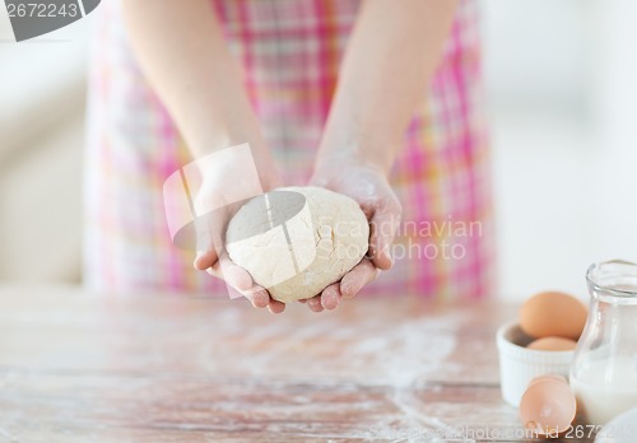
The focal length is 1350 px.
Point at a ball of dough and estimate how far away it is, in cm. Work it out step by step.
Location: (297, 239)
Opposite edges: (226, 248), (368, 232)
Size in pixels = sqrt((368 - 226)^2 + (248 - 232)^2) = 143 px
Actual size: about 13.1 cm
Depth = focal length * actual size / size in pixels = 1350 * 13.1 / 143 = 123.7 cm
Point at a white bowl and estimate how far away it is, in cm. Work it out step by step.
Location: (525, 362)
Opposite edges: (500, 357), (568, 372)
Size in pixels = sqrt((568 - 500)^2 + (372 - 357)^2) = 70 px
Actual size: about 6.7 cm
Depth = focal length * actual size / size in pixels = 1350 * 6.7 / 70 = 129.2 cm
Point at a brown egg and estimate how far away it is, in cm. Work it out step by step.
Location: (553, 316)
Opposite edges: (520, 315), (586, 316)
Size in pixels = sqrt((586 - 520)^2 + (316 - 315)^2) = 66 px
Actual size: about 6.4 cm
Depth = focal length * actual size / size in pixels = 1350 * 6.4 / 66 = 130.9 cm
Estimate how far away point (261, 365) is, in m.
1.422
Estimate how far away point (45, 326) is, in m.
1.560
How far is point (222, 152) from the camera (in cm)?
127.2
